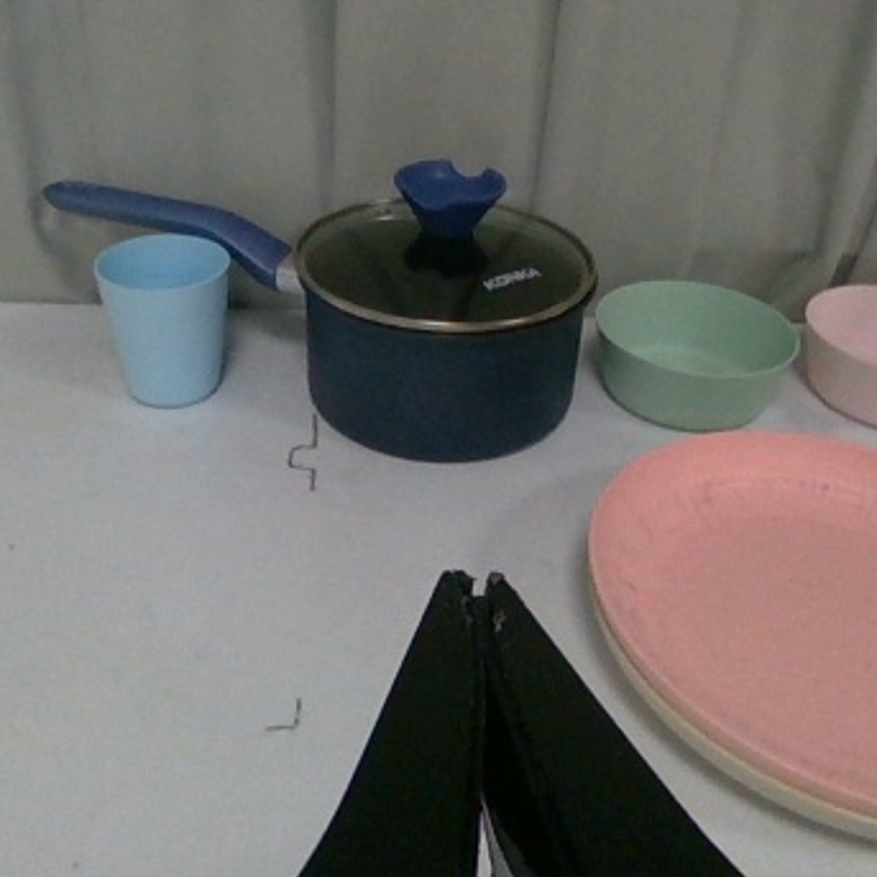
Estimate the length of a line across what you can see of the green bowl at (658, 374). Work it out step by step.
Real size ≈ 11.4 cm
Edges: (602, 356), (793, 356)
Size in pixels = 793 - 602 = 191 px
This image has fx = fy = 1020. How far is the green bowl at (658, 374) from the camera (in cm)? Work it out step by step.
Depth = focal length · real size / size in pixels = 1020 · 11.4 / 191 = 60.9 cm
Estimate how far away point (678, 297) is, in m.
0.656
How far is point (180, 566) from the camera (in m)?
0.485
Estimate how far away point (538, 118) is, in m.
0.612
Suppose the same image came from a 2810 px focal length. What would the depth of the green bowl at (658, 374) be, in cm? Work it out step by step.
Depth = focal length · real size / size in pixels = 2810 · 11.4 / 191 = 167.7 cm
